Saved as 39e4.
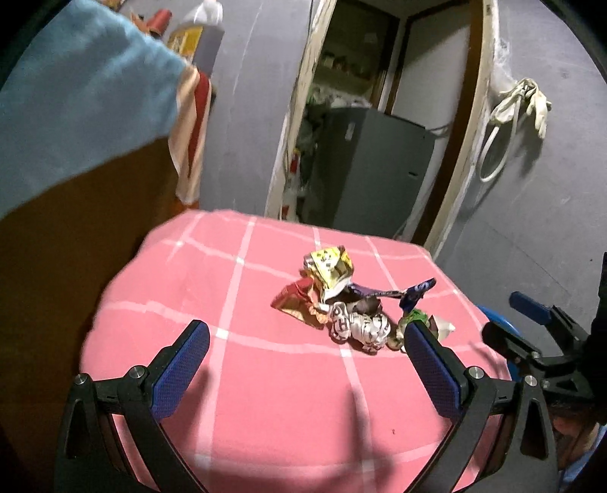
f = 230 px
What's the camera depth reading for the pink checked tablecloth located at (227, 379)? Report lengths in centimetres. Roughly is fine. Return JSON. {"estimate_cm": 14}
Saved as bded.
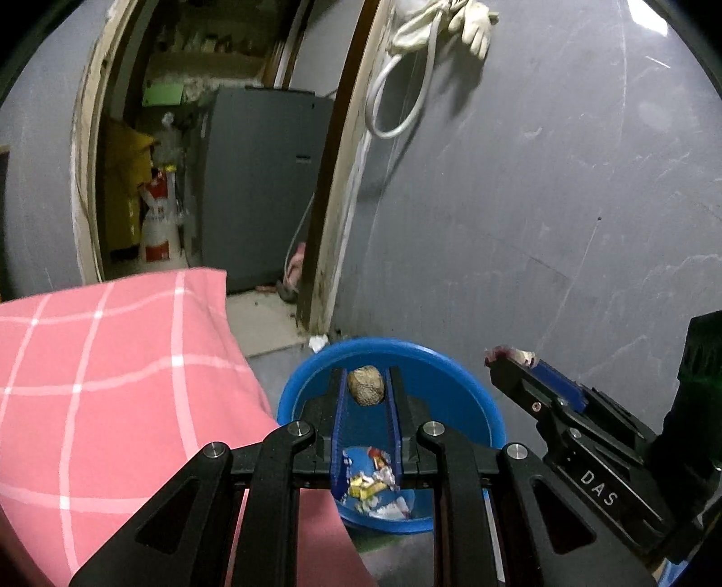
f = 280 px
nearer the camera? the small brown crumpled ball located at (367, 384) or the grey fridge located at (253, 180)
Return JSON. {"estimate": "small brown crumpled ball"}
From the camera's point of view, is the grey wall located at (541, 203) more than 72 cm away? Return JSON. {"estimate": false}
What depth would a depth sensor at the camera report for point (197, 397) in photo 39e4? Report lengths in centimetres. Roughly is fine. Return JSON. {"estimate_cm": 12}
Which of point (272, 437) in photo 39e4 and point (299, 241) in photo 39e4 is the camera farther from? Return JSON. {"estimate": "point (299, 241) in photo 39e4"}
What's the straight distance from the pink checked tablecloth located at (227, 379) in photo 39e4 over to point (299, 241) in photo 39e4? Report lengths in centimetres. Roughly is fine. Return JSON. {"estimate_cm": 24}
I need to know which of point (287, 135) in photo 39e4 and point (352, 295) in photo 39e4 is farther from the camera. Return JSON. {"estimate": "point (287, 135) in photo 39e4"}
